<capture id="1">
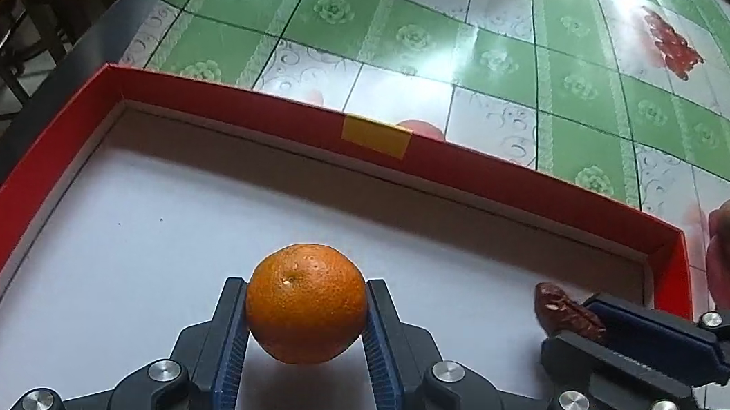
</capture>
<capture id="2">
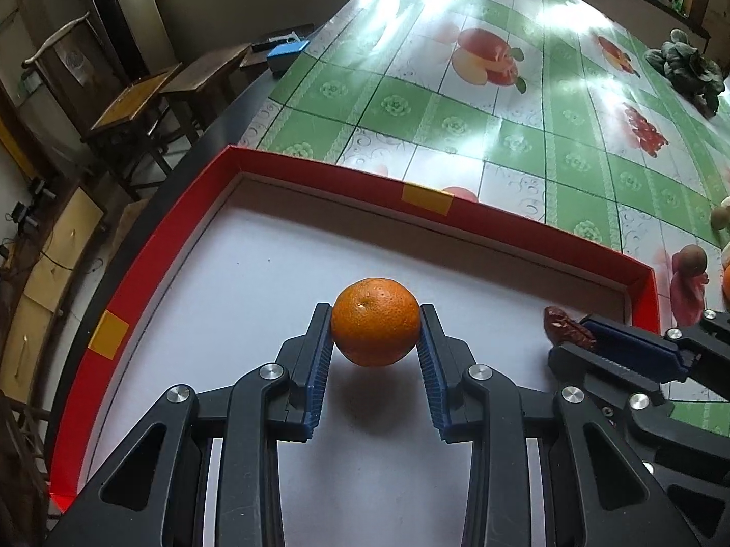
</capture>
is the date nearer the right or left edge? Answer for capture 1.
Right
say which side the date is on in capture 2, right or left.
Right
